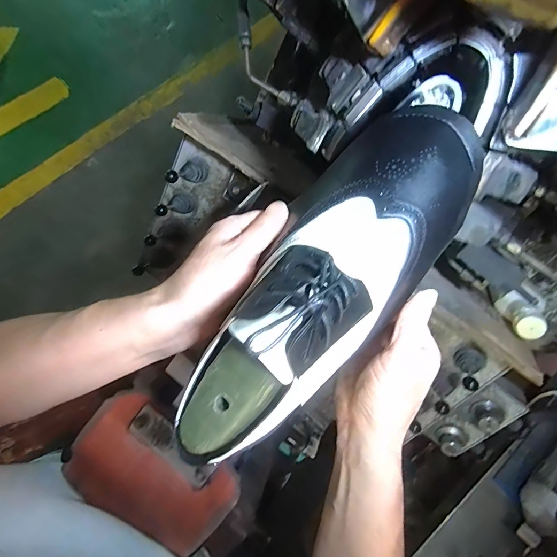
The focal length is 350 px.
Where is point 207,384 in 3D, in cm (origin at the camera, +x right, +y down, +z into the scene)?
(-4.6, 6.9, 22.5)

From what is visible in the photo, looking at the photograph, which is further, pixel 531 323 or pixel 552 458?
pixel 552 458

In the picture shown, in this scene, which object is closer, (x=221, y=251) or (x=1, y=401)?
(x=221, y=251)

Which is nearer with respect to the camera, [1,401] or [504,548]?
[1,401]

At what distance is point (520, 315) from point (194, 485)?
0.507 metres

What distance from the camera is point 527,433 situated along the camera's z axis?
673 millimetres

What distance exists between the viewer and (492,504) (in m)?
0.631

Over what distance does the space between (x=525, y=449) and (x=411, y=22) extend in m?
0.747

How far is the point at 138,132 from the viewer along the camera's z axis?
5.595 feet

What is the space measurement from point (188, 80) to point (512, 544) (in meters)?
2.090

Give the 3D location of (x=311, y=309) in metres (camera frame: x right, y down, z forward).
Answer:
(0.018, 0.017, 0.184)

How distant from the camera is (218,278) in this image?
24.7cm

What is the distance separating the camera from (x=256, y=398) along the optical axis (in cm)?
21.8

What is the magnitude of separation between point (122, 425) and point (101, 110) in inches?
79.52

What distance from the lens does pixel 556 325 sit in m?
0.712

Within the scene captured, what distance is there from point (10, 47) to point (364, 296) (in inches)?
97.86

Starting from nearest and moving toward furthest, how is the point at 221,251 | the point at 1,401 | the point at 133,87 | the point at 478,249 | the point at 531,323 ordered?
1. the point at 221,251
2. the point at 1,401
3. the point at 478,249
4. the point at 531,323
5. the point at 133,87

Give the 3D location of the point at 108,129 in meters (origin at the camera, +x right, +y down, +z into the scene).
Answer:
(-0.815, -0.713, 1.666)

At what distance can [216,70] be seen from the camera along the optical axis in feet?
6.051

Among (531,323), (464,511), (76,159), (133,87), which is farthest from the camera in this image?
(133,87)

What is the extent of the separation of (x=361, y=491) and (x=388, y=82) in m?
0.338

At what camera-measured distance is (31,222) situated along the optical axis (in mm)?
1687

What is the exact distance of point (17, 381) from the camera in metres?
0.278
